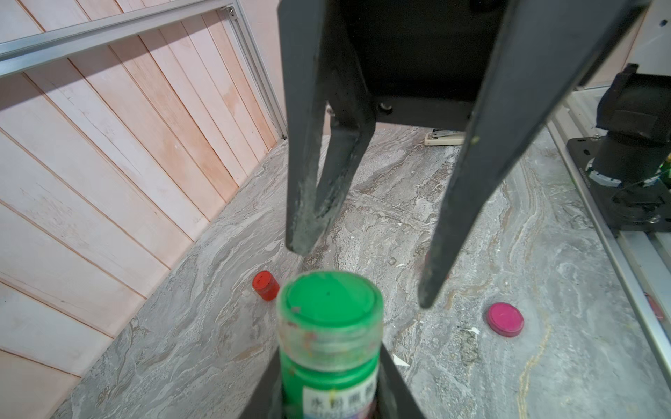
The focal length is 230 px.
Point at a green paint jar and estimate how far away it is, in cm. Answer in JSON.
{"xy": [329, 306], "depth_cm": 6.4}
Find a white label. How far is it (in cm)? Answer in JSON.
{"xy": [346, 403], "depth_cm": 6.2}
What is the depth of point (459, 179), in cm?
6.6
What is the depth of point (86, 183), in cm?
39.9
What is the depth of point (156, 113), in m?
0.487
